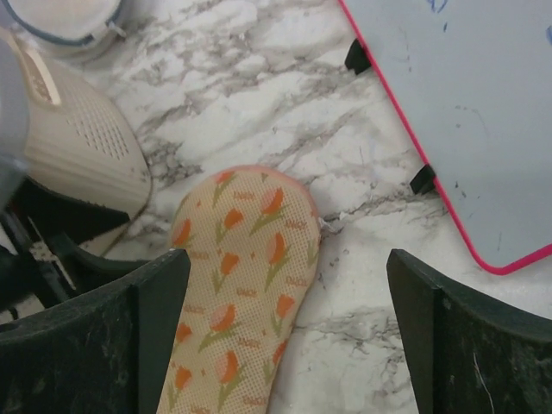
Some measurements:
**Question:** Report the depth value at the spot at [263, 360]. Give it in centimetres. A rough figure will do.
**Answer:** Around 34 centimeters.

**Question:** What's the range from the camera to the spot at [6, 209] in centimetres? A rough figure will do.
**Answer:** Around 27 centimeters.

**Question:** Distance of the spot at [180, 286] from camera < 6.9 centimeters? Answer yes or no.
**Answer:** No.

